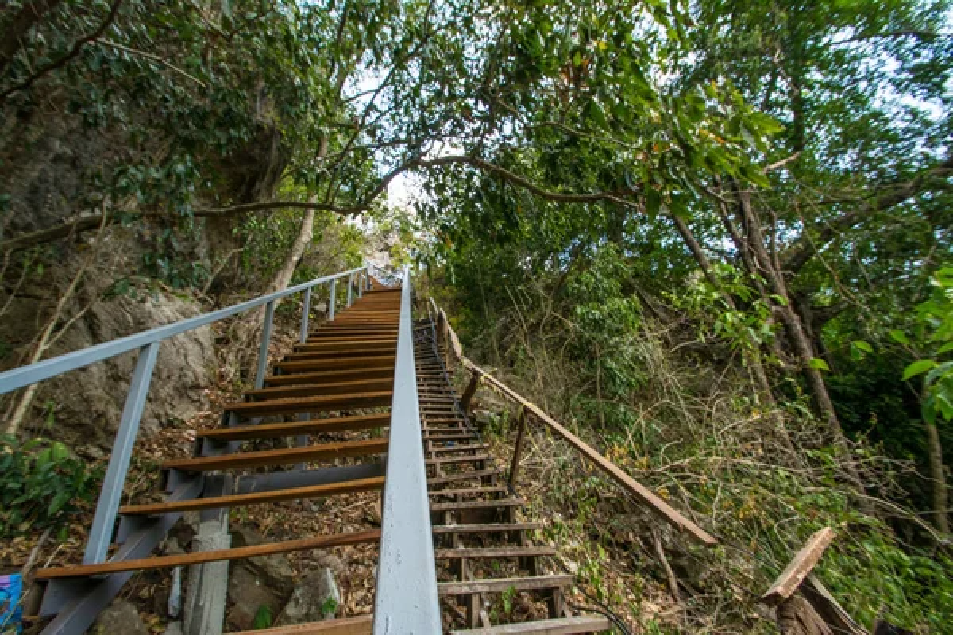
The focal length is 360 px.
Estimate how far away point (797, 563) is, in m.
1.285
